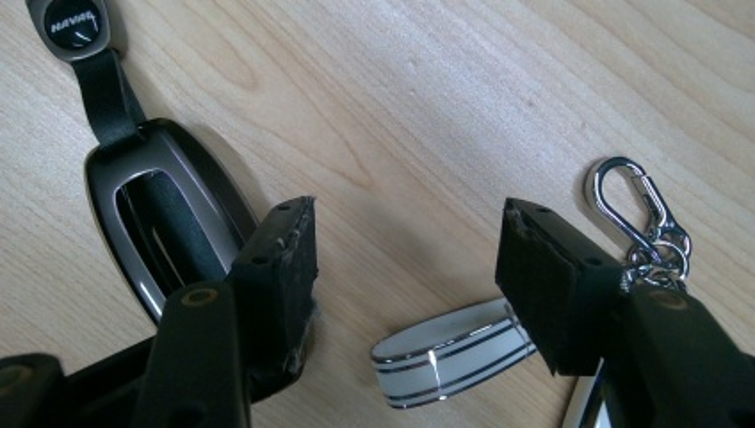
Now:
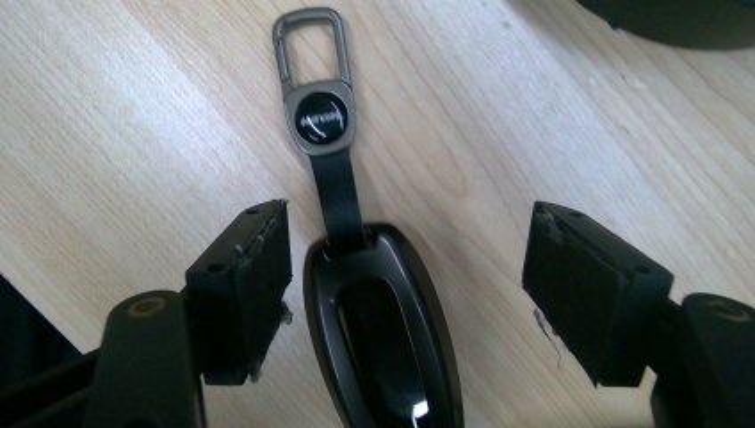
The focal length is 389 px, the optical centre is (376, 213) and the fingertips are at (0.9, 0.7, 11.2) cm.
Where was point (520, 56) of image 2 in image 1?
out of view
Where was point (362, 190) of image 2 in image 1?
[141, 92]
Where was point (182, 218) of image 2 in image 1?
out of view
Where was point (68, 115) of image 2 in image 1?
out of view
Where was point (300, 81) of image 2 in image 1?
out of view
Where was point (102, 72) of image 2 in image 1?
out of view
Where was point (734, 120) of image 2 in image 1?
out of view
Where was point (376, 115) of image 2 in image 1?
[146, 19]
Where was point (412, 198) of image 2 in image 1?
[199, 97]
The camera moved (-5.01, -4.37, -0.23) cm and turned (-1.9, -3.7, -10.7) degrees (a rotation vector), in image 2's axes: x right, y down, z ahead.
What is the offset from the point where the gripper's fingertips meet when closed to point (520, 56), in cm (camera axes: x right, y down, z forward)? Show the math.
Match in image 1: out of view, so can't triangulate
Depth by eye ≈ 11.9 cm
Right of the camera = (x - centre x) × depth / focal length = (520 - 376) × 11.9 / 389 = 4.4 cm
Down from the camera = (y - centre y) × depth / focal length = (56 - 213) × 11.9 / 389 = -4.8 cm
Offset = (right, down, depth) - fingertips = (4.4, -4.8, 11.9) - (0.9, 0.7, 11.2) = (3.5, -5.5, 0.7) cm
Is that point where the fingertips would close? no
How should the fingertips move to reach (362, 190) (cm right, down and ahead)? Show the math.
Match in image 1: (141, 92)
Lens distortion: small
With the camera's turn undone = (141, 92) rotated by (1.9, 3.7, 10.7) degrees = (198, 44)
Parallax in x = 198 - 362 = -164 px
Pixels from centre = 198 - 376 = -178 px
Depth = (focal length × move right - pixels from centre × move ahead) / parallax = (389 × (-5.01) - (-178) × (-0.23)) / (-164) = (-1948.89 - 40.94) / (-164) = -1989.83 / (-164) = 12.1 cm
Right of the camera = (x - centre x) × depth / focal length = (362 - 376) × 12.1 / 389 = -0.4 cm
Down from the camera = (y - centre y) × depth / focal length = (190 - 213) × 12.1 / 389 = -0.7 cm
Offset = (right, down, depth) - fingertips = (-0.4, -0.7, 12.1) - (0.9, 0.7, 11.2) = (-1.3, -1.4, 0.9) cm
Is that point where the fingertips would close? maybe
